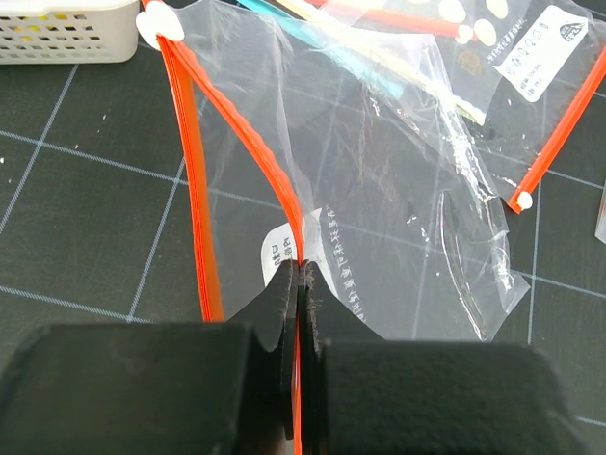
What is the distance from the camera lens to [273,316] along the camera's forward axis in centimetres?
9.0

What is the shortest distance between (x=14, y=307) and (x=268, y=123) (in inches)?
9.04

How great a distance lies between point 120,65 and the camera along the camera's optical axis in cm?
30.8

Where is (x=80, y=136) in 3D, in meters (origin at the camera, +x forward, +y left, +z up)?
(0.289, 0.171, 0.070)

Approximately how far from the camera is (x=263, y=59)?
0.33 m

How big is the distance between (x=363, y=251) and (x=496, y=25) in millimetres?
284

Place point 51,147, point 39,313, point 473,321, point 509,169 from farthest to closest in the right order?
point 509,169 → point 473,321 → point 51,147 → point 39,313

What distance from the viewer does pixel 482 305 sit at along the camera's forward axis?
1.036 ft

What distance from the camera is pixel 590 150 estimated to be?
0.37m

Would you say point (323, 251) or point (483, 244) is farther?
point (483, 244)

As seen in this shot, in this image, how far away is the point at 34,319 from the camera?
25.6 centimetres

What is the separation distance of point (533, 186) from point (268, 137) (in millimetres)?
245

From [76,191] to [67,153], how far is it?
0.101ft

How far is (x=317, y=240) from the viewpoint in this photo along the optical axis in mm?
304

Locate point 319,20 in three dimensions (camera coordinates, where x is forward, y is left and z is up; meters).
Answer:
(0.338, -0.015, 0.186)

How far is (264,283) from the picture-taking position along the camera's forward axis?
0.29m

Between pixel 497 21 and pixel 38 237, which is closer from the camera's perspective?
pixel 38 237
